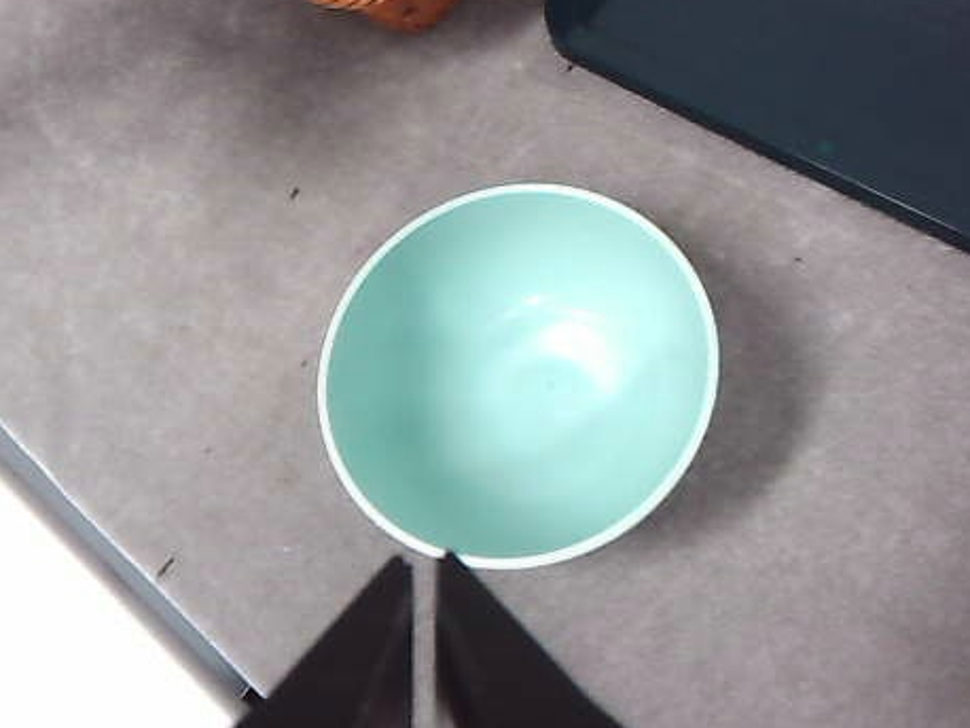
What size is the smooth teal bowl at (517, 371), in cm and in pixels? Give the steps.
Actual size ≈ 12.1 cm
Edge pixels: (318, 375), (716, 375)
Apparent size = 716 − 318 = 398 px
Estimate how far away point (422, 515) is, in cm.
30.2
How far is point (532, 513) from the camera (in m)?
0.315
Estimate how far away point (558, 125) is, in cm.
36.9
